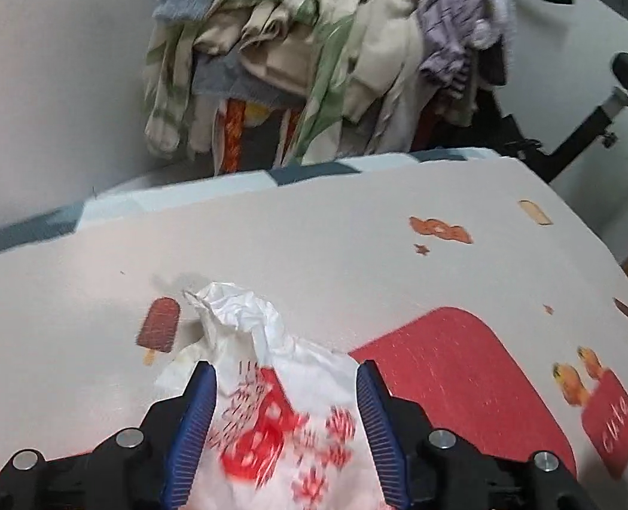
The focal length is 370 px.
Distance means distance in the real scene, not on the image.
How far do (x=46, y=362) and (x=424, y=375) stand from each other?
8.55 inches

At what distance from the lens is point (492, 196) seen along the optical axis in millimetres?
387

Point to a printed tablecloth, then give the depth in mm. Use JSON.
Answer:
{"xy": [496, 235], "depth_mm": 333}

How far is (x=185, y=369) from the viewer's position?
173 mm

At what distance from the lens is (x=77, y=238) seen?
8.38 inches

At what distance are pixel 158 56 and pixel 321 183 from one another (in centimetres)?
64.5

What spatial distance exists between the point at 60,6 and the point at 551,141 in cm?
147.1

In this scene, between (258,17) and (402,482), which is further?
(258,17)

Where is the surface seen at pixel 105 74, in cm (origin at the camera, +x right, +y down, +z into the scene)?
(-47.3, -43.1, 68.4)

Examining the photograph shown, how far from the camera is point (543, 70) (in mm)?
982

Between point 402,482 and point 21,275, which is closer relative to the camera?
point 402,482

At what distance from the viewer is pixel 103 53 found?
0.646 metres

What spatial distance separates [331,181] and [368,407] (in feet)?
0.795

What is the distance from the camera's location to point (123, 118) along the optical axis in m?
0.796

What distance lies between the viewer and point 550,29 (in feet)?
2.926

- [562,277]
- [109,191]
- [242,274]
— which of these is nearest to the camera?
[242,274]

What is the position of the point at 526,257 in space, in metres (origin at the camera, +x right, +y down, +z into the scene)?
(0.212, 0.000, 0.325)

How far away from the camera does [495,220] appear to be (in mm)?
352
